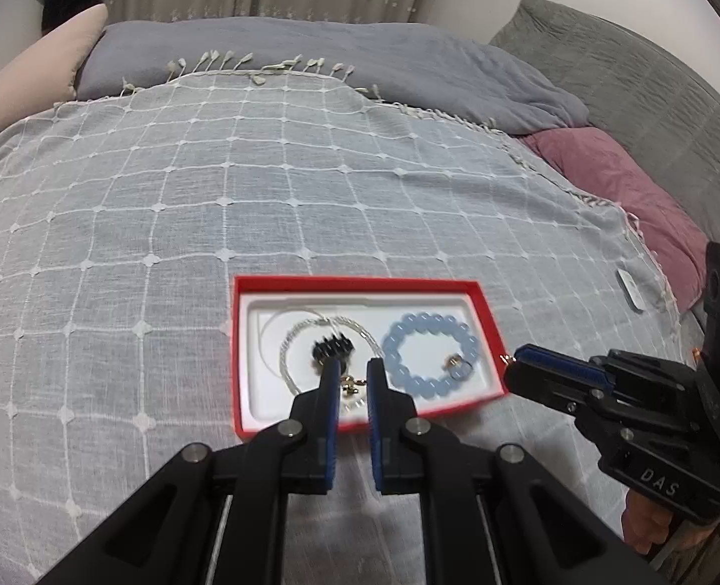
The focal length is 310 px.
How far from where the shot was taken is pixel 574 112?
2.257ft

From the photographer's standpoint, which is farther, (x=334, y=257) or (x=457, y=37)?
(x=457, y=37)

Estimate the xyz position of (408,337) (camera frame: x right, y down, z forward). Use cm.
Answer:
(3.3, 3.0, 20.3)

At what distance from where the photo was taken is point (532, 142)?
0.698m

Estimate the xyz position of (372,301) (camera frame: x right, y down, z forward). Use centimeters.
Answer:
(0.9, 0.6, 20.9)

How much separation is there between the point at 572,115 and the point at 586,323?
2.613 feet

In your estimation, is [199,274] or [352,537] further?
[199,274]

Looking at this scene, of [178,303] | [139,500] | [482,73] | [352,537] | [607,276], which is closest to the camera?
[139,500]

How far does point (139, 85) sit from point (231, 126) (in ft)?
0.968

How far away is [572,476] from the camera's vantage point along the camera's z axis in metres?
0.206

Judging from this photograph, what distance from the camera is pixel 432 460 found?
0.067m

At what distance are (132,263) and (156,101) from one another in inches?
14.78

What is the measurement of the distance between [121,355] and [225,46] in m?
0.597

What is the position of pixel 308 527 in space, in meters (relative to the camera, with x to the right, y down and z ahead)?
(-0.031, 0.148, 0.150)

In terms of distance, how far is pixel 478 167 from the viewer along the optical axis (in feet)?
1.537

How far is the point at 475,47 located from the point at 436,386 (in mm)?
1311

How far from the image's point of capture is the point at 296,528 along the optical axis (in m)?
0.148

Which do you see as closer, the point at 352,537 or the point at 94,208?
the point at 352,537

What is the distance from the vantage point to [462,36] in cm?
91.2

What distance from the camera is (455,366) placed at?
19.7 cm

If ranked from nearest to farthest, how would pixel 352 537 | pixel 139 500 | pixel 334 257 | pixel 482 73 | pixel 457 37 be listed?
pixel 139 500, pixel 352 537, pixel 334 257, pixel 482 73, pixel 457 37

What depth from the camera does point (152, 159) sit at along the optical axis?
292 millimetres

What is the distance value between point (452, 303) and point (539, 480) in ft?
0.591
